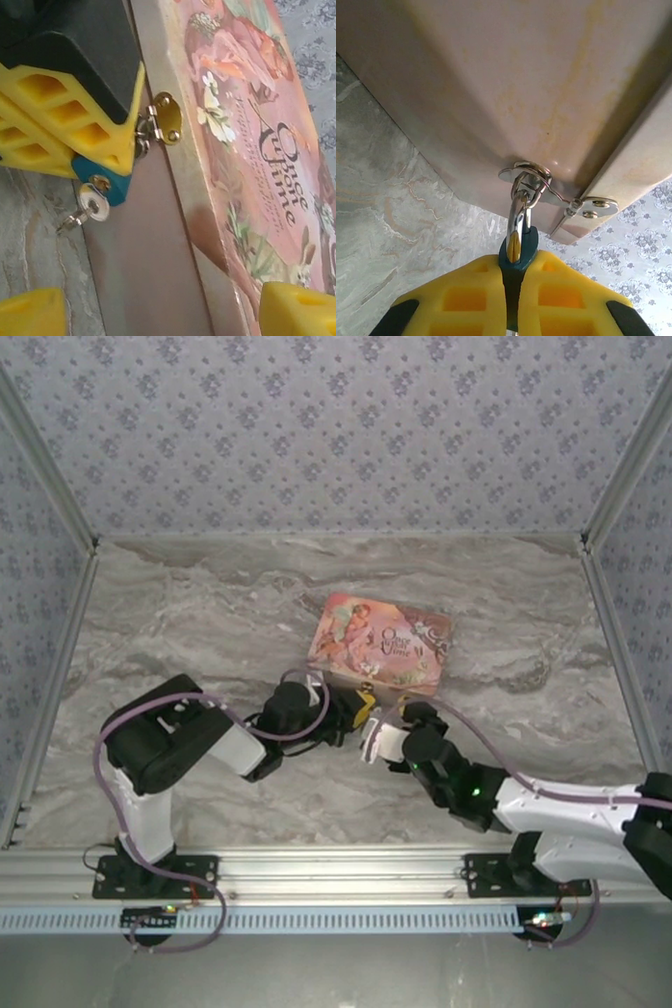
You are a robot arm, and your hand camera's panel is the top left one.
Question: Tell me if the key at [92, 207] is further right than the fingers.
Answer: no

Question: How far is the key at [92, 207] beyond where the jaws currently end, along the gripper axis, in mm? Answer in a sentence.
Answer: The fingertips would draw even with the key at [92, 207] after a forward move of 48 mm.

